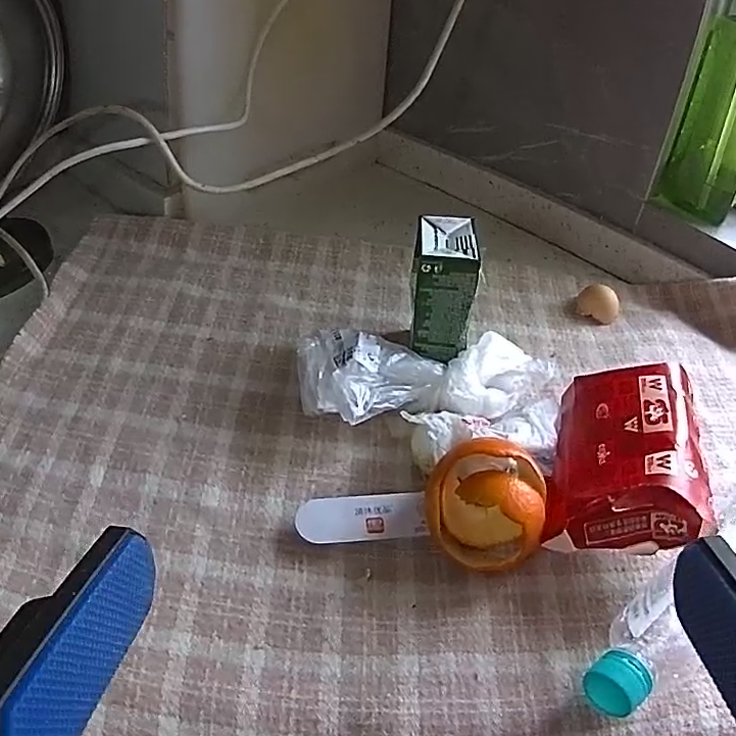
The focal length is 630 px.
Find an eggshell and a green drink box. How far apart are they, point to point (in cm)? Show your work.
Eggshell: pixel (598, 303), depth ≈ 54.2 cm
Green drink box: pixel (447, 289), depth ≈ 40.5 cm
Difference across the image ≈ 14.4 cm
Depth difference = 54.2 - 40.5 = 13.7 cm
Distance = √(difference across the image² + depth difference²) = √(14.4² + 13.7²) = 19.9 cm
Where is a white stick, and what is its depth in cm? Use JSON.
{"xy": [359, 518], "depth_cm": 34.8}
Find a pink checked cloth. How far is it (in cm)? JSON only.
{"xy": [201, 430], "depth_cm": 39.7}
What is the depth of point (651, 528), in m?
0.317
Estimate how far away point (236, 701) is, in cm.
26.8
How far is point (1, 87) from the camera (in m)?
0.493
